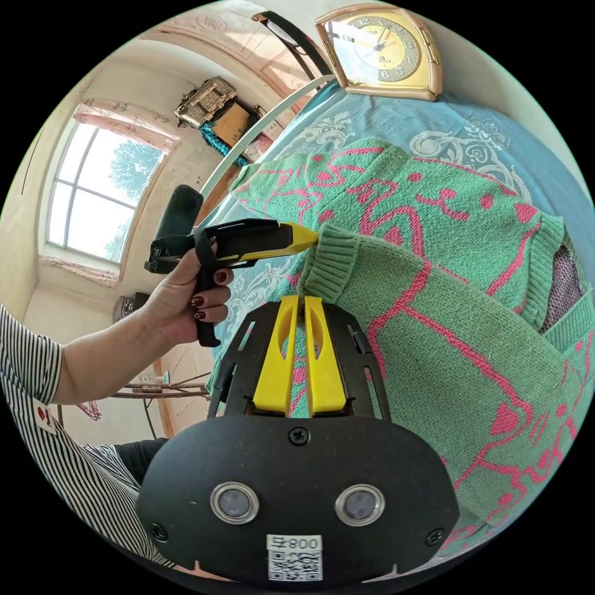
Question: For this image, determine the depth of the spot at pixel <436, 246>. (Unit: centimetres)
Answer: around 16.0cm

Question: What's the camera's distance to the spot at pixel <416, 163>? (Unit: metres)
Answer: around 0.170m

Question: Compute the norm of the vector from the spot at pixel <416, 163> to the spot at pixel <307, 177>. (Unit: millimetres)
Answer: around 200mm

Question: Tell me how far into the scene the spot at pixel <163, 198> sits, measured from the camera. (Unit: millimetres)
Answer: around 1887mm

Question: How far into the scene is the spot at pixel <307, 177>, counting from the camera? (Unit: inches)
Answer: around 11.4in

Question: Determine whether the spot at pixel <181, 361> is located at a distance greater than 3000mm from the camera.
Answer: no

